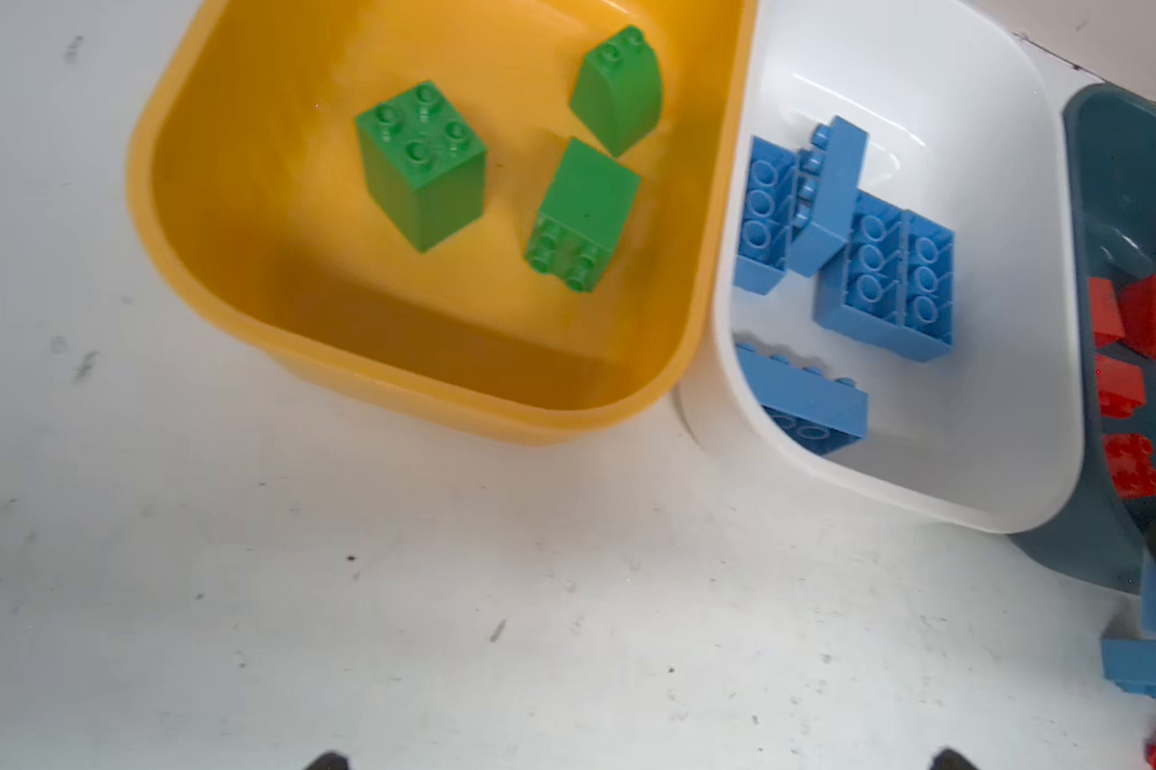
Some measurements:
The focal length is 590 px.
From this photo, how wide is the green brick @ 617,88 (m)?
It measures about 0.041 m.
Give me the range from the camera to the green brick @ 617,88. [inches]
The camera is 9.9 in from the green brick @ 617,88.
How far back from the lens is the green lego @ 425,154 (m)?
It's roughly 0.202 m from the lens.
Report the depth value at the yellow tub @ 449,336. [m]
Somewhere near 0.231 m.
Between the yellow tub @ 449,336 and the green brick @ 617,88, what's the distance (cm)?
Close to 12.3 cm.
